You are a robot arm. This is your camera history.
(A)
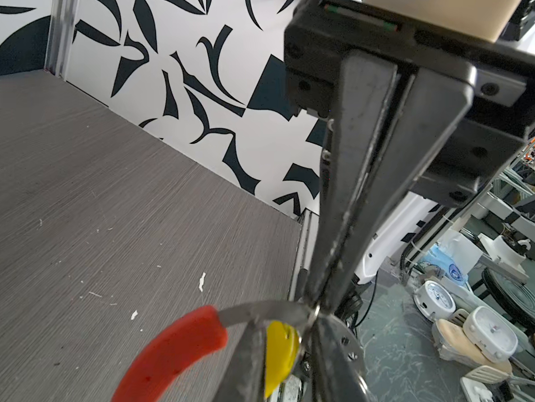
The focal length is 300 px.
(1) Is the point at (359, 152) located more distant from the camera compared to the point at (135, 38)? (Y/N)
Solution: N
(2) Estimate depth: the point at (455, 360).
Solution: roughly 25 inches
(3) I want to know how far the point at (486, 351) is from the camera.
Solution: roughly 25 inches
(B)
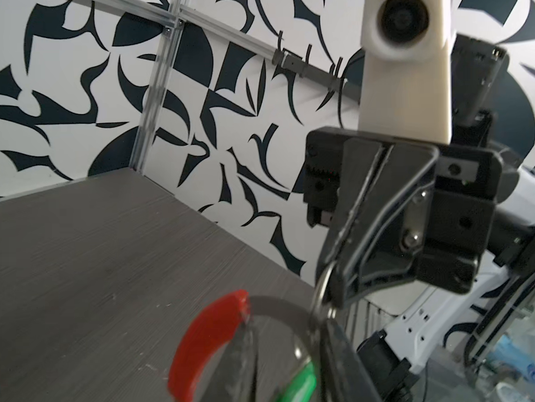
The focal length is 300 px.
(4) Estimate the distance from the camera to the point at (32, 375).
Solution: roughly 17 inches
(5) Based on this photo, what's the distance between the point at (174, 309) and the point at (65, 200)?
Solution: roughly 14 inches
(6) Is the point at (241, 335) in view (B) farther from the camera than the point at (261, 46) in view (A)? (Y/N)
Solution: N
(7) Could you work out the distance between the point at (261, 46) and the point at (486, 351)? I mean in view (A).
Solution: roughly 30 inches
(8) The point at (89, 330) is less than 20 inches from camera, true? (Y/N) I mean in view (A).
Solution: Y
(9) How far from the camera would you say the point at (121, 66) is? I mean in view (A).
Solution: roughly 29 inches
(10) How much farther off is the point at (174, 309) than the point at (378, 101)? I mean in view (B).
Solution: roughly 16 inches
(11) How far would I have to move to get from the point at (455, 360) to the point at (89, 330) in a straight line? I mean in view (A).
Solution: roughly 27 inches
